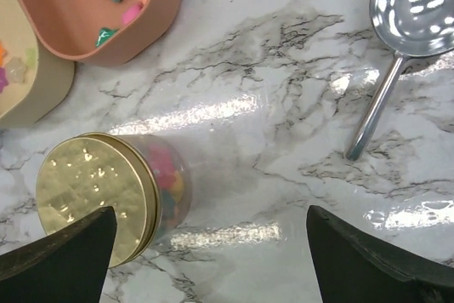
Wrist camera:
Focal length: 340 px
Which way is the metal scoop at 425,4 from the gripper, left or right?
For the metal scoop at 425,4, it's right.
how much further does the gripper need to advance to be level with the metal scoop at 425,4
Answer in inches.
It's 3.8 in.
